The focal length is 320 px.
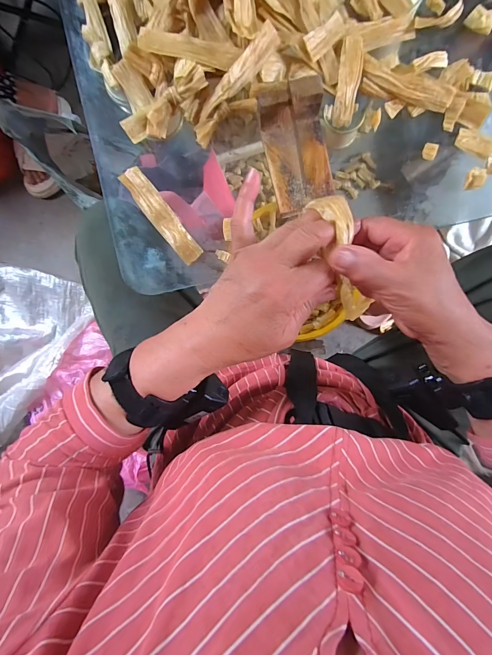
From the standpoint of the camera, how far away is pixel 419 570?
15.8cm

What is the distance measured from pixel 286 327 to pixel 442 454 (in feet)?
0.57

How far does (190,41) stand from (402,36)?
222 mm

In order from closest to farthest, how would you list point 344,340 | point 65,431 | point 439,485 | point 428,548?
point 428,548 → point 439,485 → point 65,431 → point 344,340

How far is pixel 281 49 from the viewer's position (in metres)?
0.33

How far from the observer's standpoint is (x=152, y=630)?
0.472 feet

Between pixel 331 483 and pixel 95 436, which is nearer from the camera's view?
pixel 331 483

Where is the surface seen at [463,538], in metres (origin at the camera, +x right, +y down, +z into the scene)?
(0.117, 0.114, 0.172)

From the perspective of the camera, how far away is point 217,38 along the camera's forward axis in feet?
1.09

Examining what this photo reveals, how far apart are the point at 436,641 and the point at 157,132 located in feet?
1.50

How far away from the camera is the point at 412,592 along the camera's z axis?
0.490 feet

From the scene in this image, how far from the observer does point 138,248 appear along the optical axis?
0.37 metres

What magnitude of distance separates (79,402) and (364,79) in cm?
41.7

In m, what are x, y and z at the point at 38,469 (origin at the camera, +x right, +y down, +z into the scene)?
(-0.159, 0.109, 0.244)

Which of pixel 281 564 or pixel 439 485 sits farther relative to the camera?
pixel 439 485

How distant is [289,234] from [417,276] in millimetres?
93

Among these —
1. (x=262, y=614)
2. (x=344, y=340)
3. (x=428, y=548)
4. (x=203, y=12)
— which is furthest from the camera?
(x=344, y=340)

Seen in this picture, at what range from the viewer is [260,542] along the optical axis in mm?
171

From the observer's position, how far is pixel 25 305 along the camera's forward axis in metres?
0.85

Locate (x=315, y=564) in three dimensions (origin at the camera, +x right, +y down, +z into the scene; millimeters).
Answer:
(35, 120, 162)

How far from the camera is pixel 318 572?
0.520ft

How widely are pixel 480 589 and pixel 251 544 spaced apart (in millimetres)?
108

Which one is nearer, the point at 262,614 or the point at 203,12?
the point at 262,614
